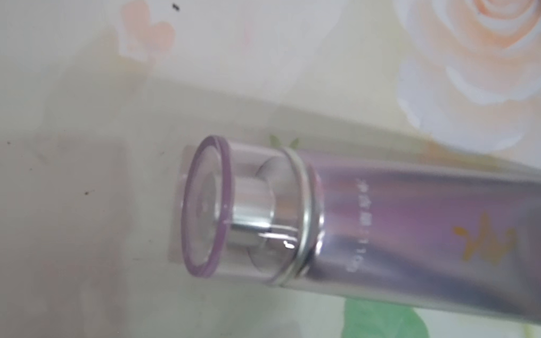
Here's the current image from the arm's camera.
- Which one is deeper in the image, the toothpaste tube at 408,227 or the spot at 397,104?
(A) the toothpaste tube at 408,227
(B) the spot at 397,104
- B
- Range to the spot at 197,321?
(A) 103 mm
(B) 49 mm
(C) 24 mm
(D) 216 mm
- A
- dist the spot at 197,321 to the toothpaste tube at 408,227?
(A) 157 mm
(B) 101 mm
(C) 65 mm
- C
